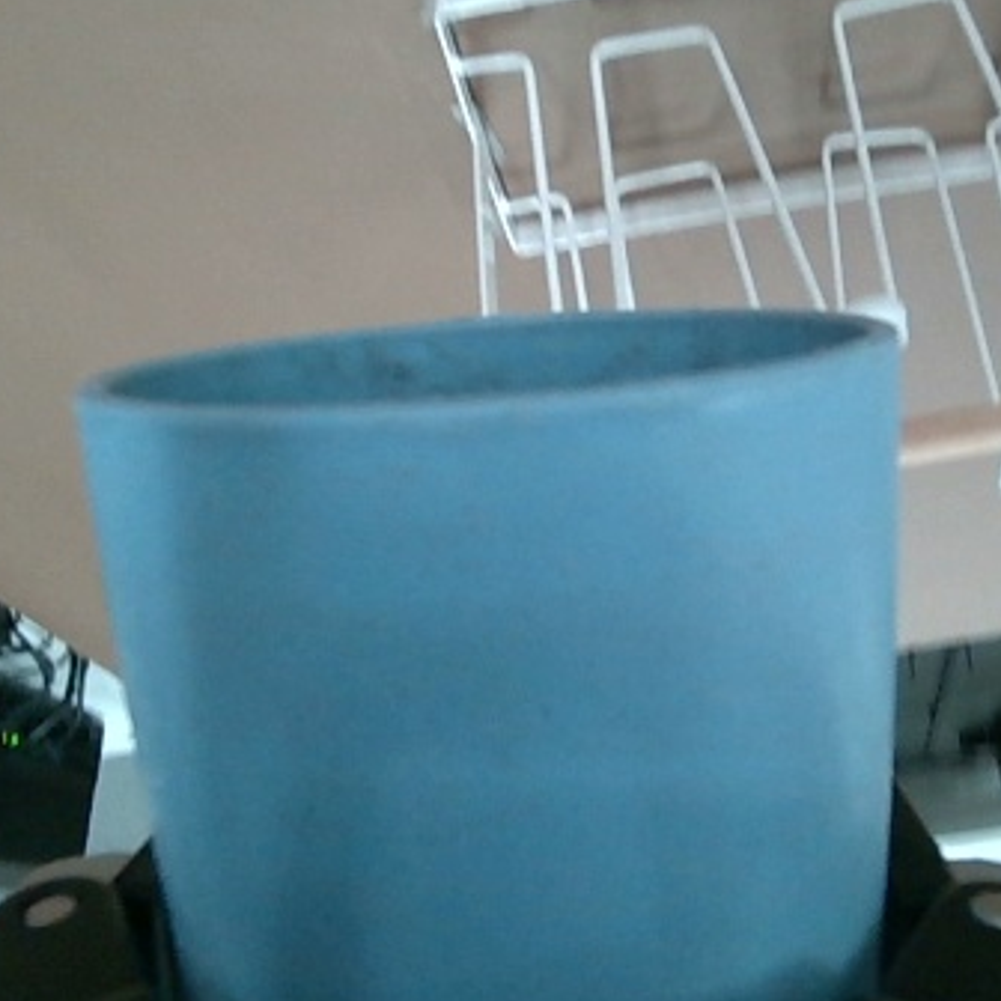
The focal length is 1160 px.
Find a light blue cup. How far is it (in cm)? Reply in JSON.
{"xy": [501, 609], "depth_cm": 7.8}
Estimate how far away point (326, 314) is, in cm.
54.4
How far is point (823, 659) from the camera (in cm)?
9.0
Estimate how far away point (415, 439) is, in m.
0.074
